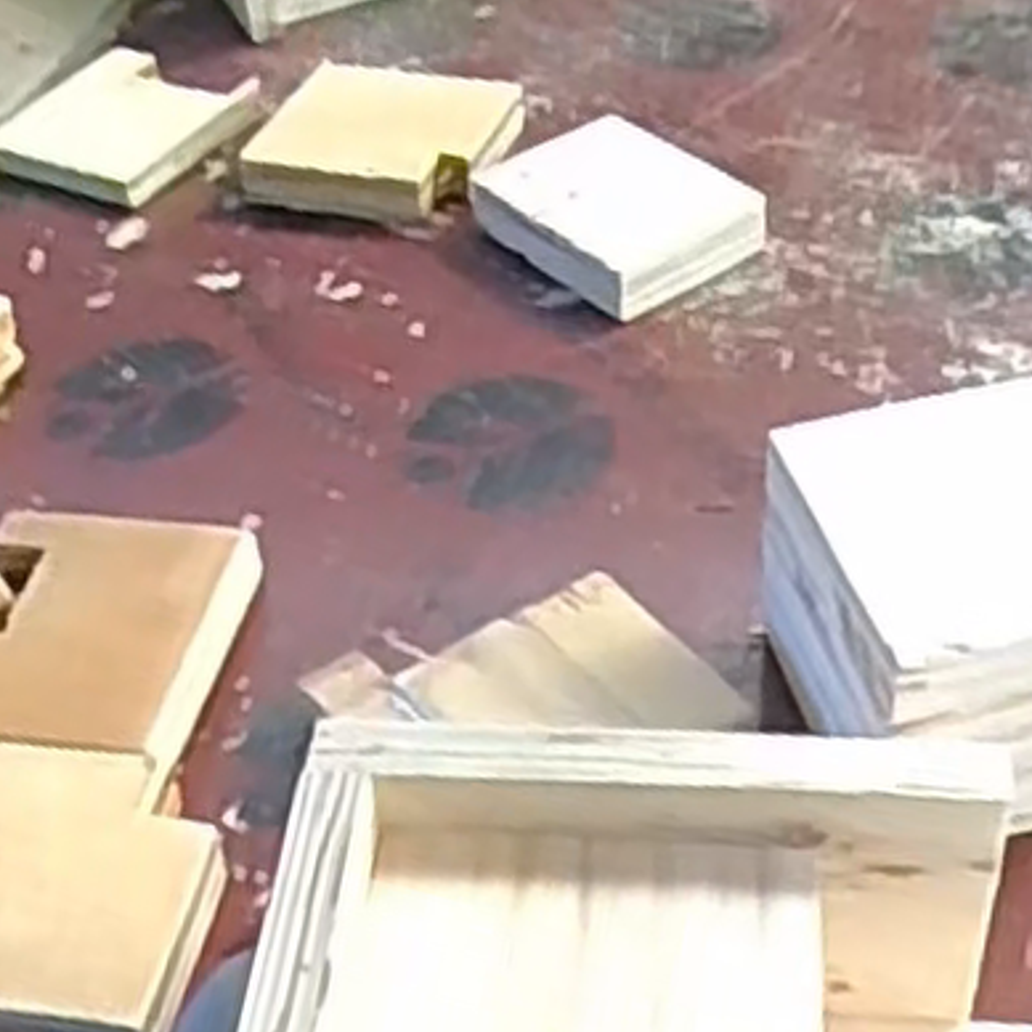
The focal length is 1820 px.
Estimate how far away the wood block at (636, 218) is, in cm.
66.9
